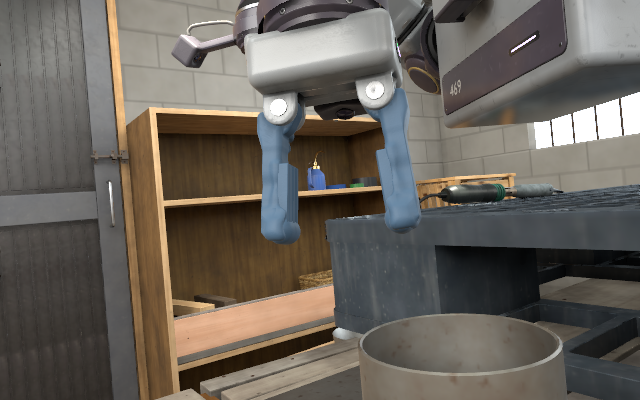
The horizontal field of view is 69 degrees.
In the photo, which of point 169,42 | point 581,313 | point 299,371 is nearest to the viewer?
point 299,371

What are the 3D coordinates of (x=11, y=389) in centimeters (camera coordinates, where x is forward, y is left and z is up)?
(148.1, 98.8, -60.7)

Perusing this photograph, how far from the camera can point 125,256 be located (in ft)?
5.54

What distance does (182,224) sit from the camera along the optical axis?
6.175 feet

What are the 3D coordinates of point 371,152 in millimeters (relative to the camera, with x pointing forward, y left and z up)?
(2272, -253, 233)

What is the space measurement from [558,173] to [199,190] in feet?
8.33

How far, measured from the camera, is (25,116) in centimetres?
154.1

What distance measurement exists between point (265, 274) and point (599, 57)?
1851mm

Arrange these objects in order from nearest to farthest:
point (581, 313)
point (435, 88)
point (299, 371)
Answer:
point (299, 371), point (581, 313), point (435, 88)

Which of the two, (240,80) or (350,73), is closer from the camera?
(350,73)

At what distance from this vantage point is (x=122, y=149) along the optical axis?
170.1 cm

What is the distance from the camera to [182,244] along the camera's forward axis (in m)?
1.88

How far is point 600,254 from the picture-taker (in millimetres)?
840

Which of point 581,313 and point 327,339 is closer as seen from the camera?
point 581,313

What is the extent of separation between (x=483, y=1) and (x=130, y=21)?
253.9 centimetres

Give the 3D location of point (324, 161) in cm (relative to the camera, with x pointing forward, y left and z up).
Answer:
(231.8, -2.3, 19.3)

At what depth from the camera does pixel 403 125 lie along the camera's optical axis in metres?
0.22

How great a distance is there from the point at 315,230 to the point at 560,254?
146.9 cm

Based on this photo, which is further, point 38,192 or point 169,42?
point 169,42

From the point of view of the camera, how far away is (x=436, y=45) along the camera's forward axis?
0.65m

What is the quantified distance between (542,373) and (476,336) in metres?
0.07

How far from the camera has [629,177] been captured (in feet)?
9.45

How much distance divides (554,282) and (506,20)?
331.5 centimetres
